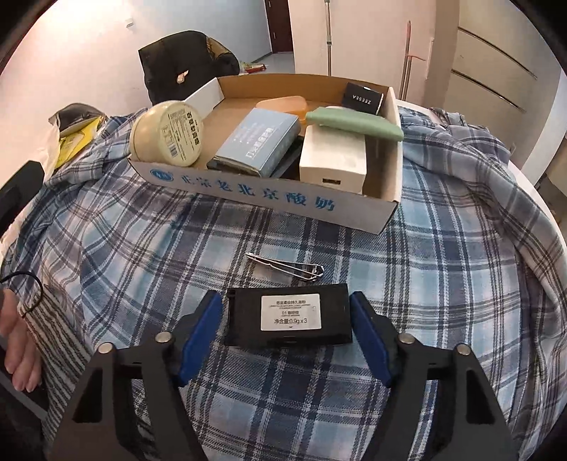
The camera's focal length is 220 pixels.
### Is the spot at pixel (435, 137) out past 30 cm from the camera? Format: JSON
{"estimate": false}

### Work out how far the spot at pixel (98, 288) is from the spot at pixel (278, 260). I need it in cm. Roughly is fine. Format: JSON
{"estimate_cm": 16}

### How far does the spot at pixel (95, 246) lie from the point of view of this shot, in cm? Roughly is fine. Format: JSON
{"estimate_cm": 16}

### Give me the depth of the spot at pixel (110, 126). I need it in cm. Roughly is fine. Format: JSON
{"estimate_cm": 29}

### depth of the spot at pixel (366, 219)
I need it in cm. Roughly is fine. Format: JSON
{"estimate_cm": 13}

